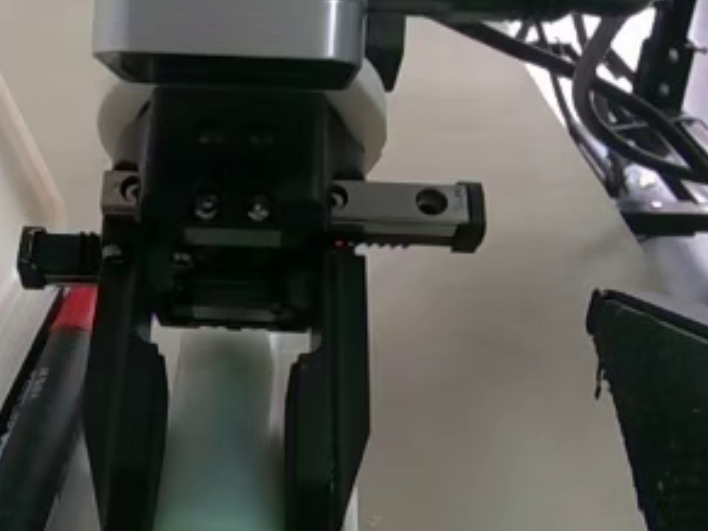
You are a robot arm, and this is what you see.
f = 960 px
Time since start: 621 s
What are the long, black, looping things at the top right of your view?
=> Black cables
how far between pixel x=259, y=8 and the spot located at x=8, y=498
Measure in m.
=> 0.127
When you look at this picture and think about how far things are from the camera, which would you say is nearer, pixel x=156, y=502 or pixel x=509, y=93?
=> pixel x=156, y=502
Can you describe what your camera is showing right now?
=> I see a black two-fingered gripper with a pale greenish, translucent object between its fingers, a black and red object on the left, a plain light surface, and black cables at the top right.
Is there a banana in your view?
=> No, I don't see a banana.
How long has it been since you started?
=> It has been 621 seconds since I started.
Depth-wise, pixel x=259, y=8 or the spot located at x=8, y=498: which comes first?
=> pixel x=259, y=8
